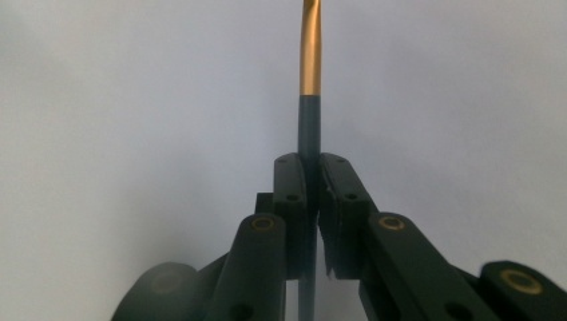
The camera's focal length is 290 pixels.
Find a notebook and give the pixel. I can't find the notebook in this picture.
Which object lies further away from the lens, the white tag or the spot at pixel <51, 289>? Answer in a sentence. There isn't a white tag in this view.
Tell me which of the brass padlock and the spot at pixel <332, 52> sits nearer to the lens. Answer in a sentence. I can't spot any brass padlock.
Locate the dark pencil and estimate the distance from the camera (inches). <308, 127>, 3.4 in
